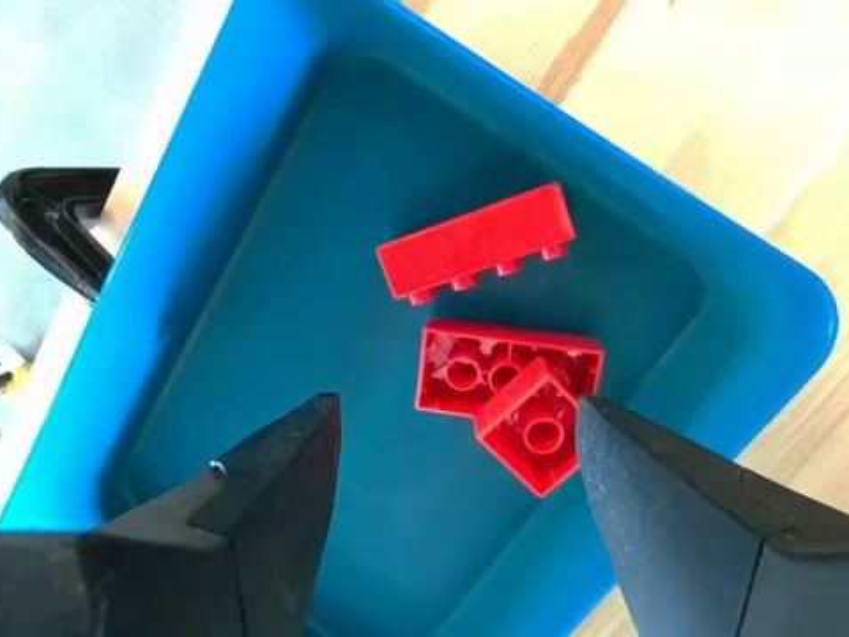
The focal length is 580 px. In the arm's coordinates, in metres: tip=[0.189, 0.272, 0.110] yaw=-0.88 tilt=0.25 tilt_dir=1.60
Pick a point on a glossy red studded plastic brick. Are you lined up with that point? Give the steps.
Glossy red studded plastic brick: pixel (476, 354)
Spot straight below the gripper: (504, 314)
Offset right in the picture ≈ -0.009 m
Offset up in the picture ≈ -0.011 m
Picture right, in the arm's axes = (cos(yaw), sin(yaw)) = (cos(-0.88), sin(-0.88)) = (0.637, -0.771)
Picture up, in the arm's axes = (-sin(yaw), cos(yaw)) = (0.771, 0.637)
Move = offset right × picture right + offset up × picture up = -0.009 × (0.637, -0.771) + (-0.011) × (0.771, 0.637) = (-0.014, 0.000) m
Goal = tip + move = (0.189, 0.272) + (-0.014, 0.000) = (0.175, 0.272) m
Distance to move = √((-0.014)² + 0.000²) = 0.014 m
Lined up (within 0.02 m)? 0.014 < 0.02, so yes
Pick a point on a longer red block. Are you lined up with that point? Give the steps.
Longer red block: pixel (515, 229)
Spot straight below the gripper: (504, 314)
Offset right in the picture ≈ 0.005 m
Offset up in the picture ≈ 0.035 m
Picture right, in the arm's axes = (cos(yaw), sin(yaw)) = (cos(-0.88), sin(-0.88)) = (0.637, -0.771)
Picture up, in the arm's axes = (-sin(yaw), cos(yaw)) = (0.771, 0.637)
Move = offset right × picture right + offset up × picture up = 0.005 × (0.637, -0.771) + 0.035 × (0.771, 0.637) = (0.030, 0.018) m
Goal = tip + move = (0.189, 0.272) + (0.030, 0.018) = (0.219, 0.290) m
Distance to move = √(0.030² + 0.018²) = 0.035 m
Lined up (within 0.02 m)? 0.035 ≥ 0.02, so no
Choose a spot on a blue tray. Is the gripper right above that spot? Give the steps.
Blue tray: pixel (354, 133)
Spot straight below the gripper: (504, 314)
Offset right in the picture ≈ -0.059 m
Offset up in the picture ≈ 0.070 m
Picture right, in the arm's axes = (cos(yaw), sin(yaw)) = (cos(-0.88), sin(-0.88)) = (0.637, -0.771)
Picture up, in the arm's axes = (-sin(yaw), cos(yaw)) = (0.771, 0.637)
Move = offset right × picture right + offset up × picture up = -0.059 × (0.637, -0.771) + 0.070 × (0.771, 0.637) = (0.016, 0.090) m
Goal = tip + move = (0.189, 0.272) + (0.016, 0.090) = (0.205, 0.362) m
Distance to move = √(0.016² + 0.090²) = 0.091 m
Lined up (within 0.02 m)? 0.091 ≥ 0.02, so no
